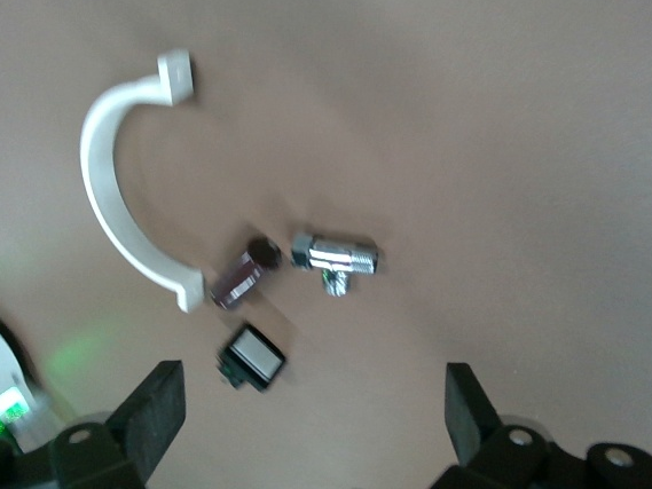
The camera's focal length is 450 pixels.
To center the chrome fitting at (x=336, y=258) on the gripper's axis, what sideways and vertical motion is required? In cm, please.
Shift 0.6 cm right and 2.4 cm up.
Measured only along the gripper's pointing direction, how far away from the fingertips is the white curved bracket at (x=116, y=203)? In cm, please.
It's 20.5 cm.
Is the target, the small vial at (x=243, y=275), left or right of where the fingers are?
Left.
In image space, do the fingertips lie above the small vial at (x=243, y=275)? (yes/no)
No.
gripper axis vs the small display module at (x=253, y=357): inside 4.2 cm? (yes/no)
No
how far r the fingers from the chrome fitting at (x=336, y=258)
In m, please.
Approximately 0.138 m.
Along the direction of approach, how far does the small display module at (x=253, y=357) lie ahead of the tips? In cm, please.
Estimated 19.3 cm.
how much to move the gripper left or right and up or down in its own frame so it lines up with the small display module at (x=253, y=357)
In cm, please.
It's 6.3 cm left and 6.9 cm down.
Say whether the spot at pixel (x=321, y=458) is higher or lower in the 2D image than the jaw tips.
In the 2D image, the spot at pixel (x=321, y=458) appears lower than the jaw tips.
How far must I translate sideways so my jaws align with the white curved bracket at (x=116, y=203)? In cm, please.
Roughly 17.6 cm left.
